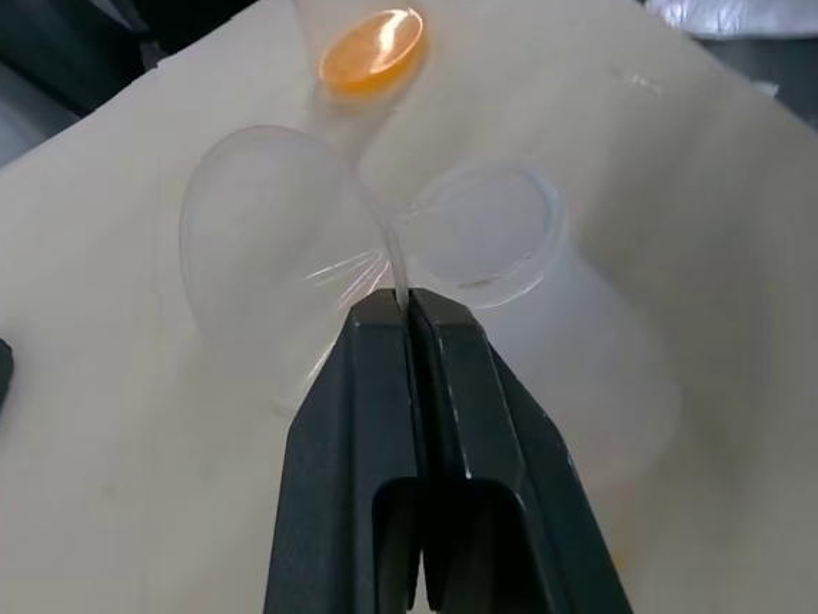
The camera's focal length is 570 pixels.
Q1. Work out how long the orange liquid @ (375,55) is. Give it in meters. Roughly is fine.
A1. I'd put the orange liquid @ (375,55) at 0.09 m.

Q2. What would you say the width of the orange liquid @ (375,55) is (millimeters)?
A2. Approximately 59 mm.

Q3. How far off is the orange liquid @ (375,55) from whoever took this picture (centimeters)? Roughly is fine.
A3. It's 46 cm away.

